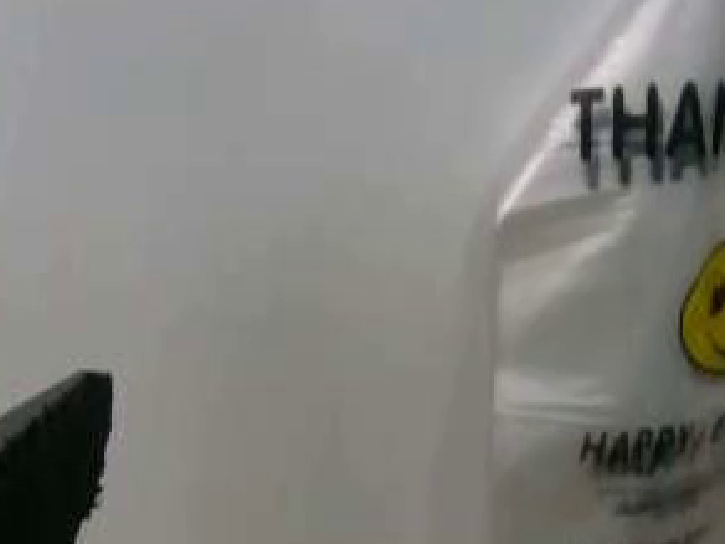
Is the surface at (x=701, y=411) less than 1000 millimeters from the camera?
Yes
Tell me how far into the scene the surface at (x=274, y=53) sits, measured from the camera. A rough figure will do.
464 millimeters
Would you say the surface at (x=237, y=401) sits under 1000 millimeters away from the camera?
Yes
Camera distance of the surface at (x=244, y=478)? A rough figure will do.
509 millimeters
